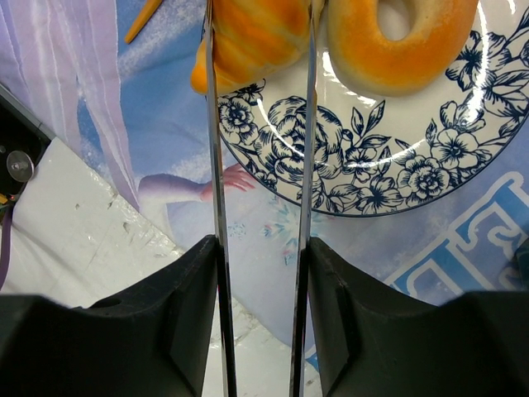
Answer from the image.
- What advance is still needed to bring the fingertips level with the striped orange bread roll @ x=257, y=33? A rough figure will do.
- 10 cm
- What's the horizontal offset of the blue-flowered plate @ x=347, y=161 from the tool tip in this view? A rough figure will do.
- 6 cm right
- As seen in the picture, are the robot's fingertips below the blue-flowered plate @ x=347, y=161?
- yes
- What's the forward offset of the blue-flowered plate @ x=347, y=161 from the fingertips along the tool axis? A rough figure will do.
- 9 cm
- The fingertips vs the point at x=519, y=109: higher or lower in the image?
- lower
